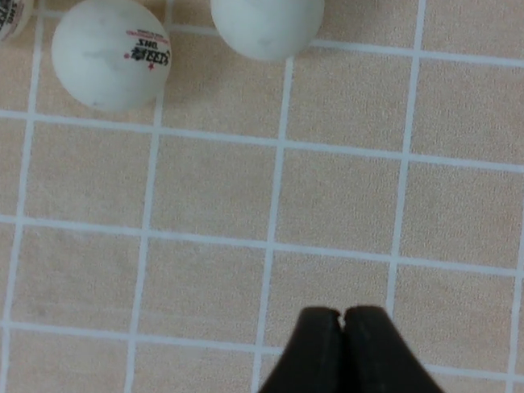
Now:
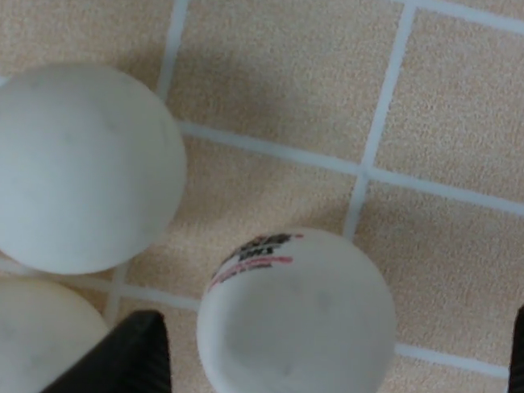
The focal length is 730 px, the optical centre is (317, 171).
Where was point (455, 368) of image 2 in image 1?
[379, 52]
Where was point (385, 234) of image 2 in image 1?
out of view
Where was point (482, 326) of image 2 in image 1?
[390, 23]
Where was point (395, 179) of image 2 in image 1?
out of view
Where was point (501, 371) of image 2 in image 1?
[408, 51]
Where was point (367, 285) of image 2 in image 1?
out of view
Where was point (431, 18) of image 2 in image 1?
out of view
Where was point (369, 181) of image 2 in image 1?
out of view
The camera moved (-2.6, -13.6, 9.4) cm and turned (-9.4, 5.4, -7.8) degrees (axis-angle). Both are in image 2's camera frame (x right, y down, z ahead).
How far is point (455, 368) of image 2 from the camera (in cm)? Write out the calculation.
In image 1: (379, 52)
Lens distortion: small
With the camera's turn undone = (379, 52) rotated by (9.4, -5.4, 7.8) degrees = (336, -69)
Shift in y = -69 − 368 = -437 px
Pixels from centre = -69 − 171 = -240 px
Depth = (focal length × move down − pixels from centre × move ahead) ÷ shift = (730 × (-13.6) − (-240) × 9.4) ÷ (-437) = (-9928 − (-2256)) ÷ (-437) = -7672 ÷ (-437) = 17.6 cm
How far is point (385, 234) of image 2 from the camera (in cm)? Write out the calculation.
In image 1: out of view, so can't triangulate
Estimated depth ≈ 16.9 cm
